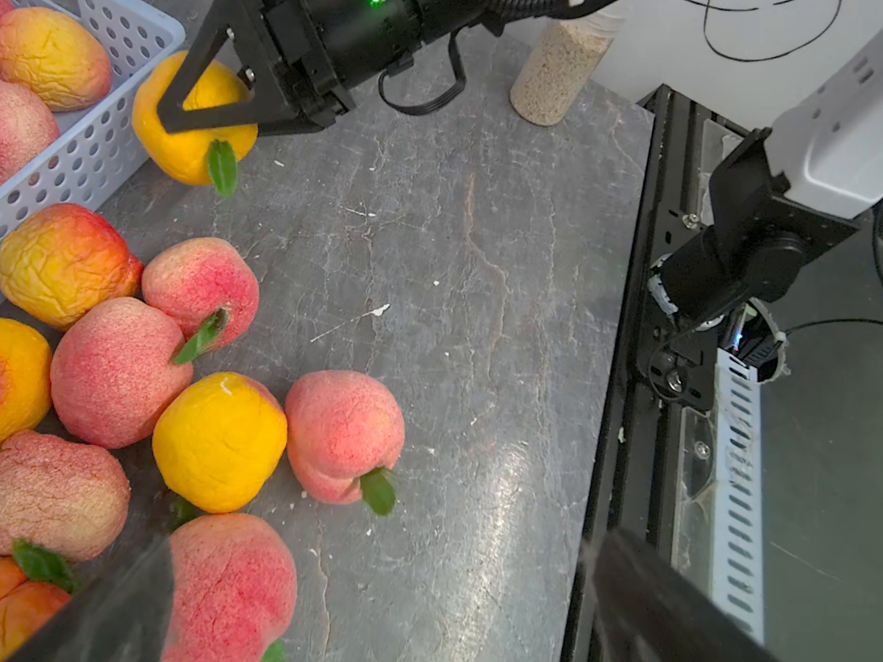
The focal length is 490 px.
Poking the pink peach at x=115, y=377 so it moves away from the image's vertical centre line: right or left side?
=> right
Trimming the image upward from its lower edge, which of the pink peach at x=115, y=377 or the red peach at x=233, y=564 is the last to be trimmed off?
=> the pink peach
Would a small rightward step of the gripper, as seen by the wrist camera, shrink its side-to-side gap to the red peach at x=233, y=564?
=> no
With a dark bar growing down from the image's top, would the red peach at x=233, y=564 stay uncovered longer than the pink peach at x=115, y=377?
=> yes
